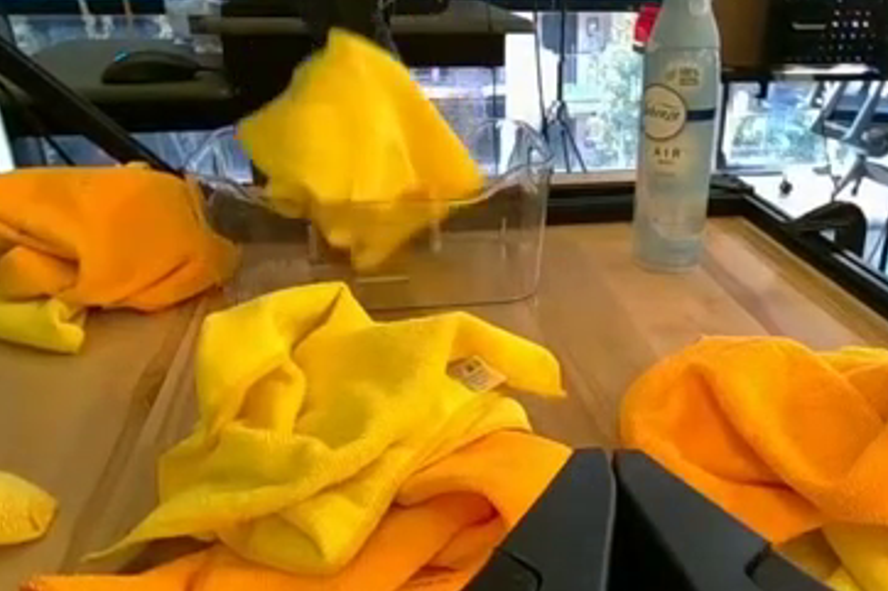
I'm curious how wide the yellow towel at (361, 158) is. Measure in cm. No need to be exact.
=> 12 centimetres
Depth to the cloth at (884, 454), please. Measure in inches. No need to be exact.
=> 12 inches
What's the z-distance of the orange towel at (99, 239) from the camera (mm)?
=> 552 millimetres
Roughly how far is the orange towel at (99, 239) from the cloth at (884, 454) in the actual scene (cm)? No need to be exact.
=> 52 centimetres
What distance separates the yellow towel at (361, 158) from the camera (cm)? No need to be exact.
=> 52 centimetres
